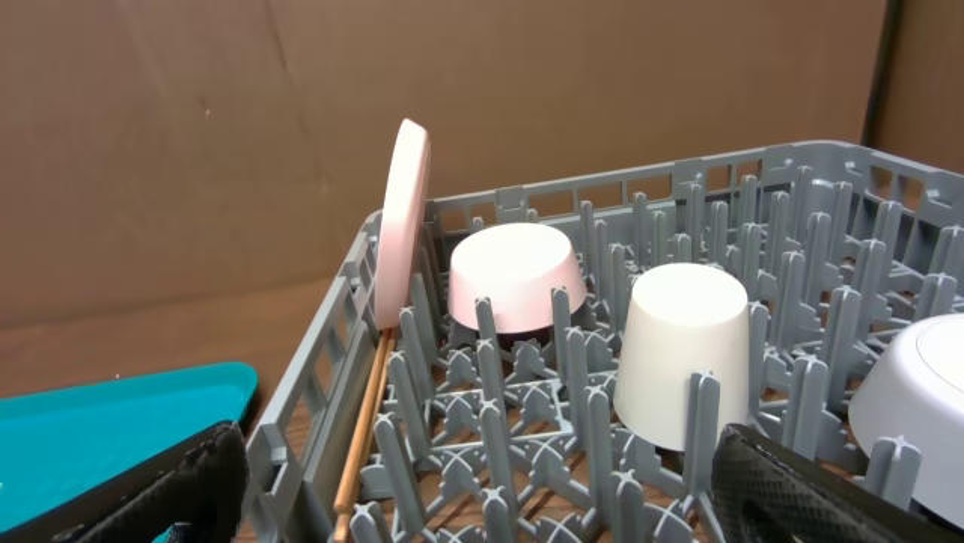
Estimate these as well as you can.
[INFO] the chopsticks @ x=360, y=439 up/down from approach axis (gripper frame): Down: 6.1 in
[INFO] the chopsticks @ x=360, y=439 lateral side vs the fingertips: Left
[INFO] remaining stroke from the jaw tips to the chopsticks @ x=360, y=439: 6.5 in
